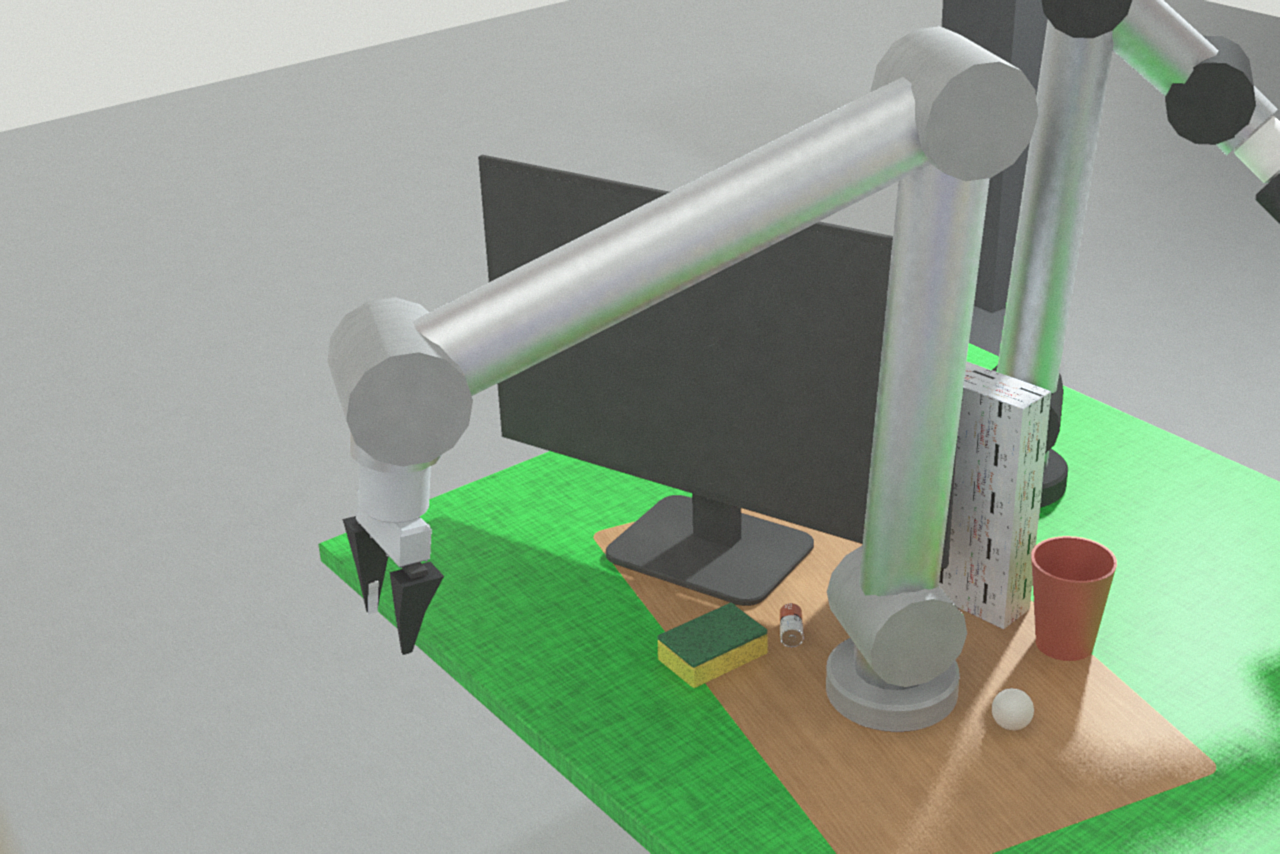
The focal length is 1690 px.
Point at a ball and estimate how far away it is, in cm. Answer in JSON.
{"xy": [1012, 709], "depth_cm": 173.6}
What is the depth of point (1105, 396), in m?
3.748
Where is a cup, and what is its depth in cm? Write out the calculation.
Location: (1069, 601)
Edge pixels: (1074, 537), (1074, 660)
Size in the image = 660 - 537 = 123 px
Real size ≈ 13.5 cm
Distance from the camera = focal length × real size / size in the image = 1690 × 13.5 / 123 = 185.5 cm
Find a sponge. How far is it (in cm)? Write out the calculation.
Location: (712, 644)
Edge pixels: (667, 665), (757, 622)
Size in the image = √((757 - 667)² + (665 - 622)²) = 100 px
Real size ≈ 11.3 cm
Distance from the camera = focal length × real size / size in the image = 1690 × 11.3 / 100 = 191.0 cm
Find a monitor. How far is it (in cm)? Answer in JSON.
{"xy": [709, 387], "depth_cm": 195.8}
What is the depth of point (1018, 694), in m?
1.745
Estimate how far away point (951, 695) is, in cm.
177.2
